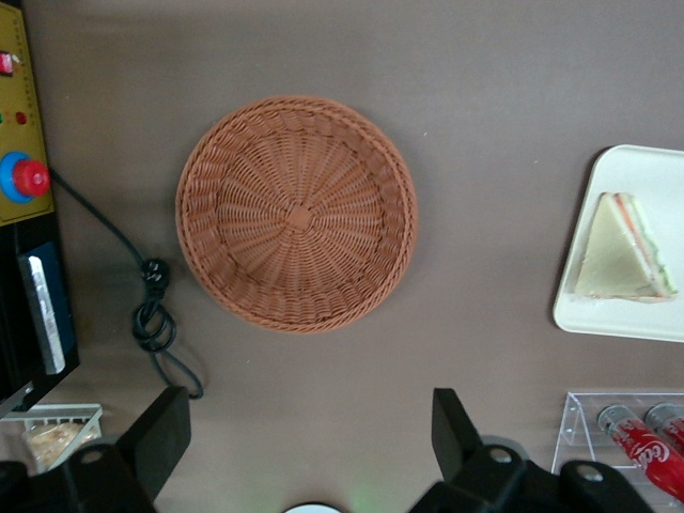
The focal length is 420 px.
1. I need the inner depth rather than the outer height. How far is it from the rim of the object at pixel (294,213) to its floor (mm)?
About 44 millimeters
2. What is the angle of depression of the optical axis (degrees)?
About 73°
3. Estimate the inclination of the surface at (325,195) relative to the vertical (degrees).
About 87°
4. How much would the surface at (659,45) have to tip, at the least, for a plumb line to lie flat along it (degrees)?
About 90°
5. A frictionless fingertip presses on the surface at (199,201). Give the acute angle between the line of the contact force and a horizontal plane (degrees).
About 31°
